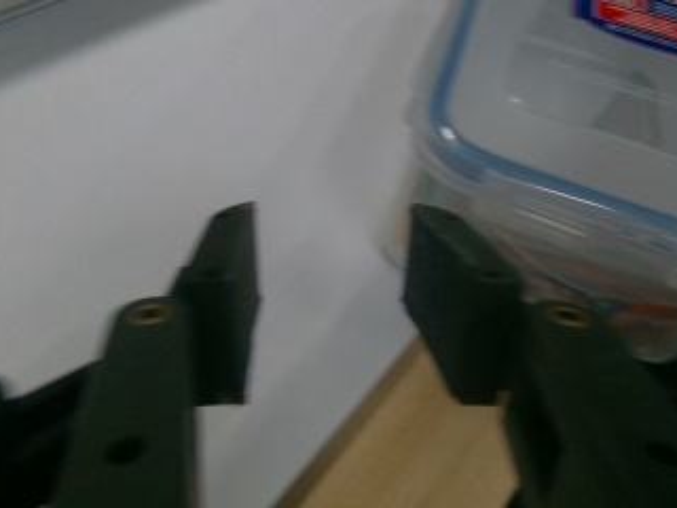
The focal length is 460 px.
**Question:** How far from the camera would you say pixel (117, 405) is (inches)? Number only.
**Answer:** 2.2

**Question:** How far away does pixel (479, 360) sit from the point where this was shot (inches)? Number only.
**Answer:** 3.3

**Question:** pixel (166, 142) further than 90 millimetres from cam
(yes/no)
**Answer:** yes

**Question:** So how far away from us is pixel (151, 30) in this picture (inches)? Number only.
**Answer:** 9.3

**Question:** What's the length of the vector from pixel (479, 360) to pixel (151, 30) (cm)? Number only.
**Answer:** 23.9

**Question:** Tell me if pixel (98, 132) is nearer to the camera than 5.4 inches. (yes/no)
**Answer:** no

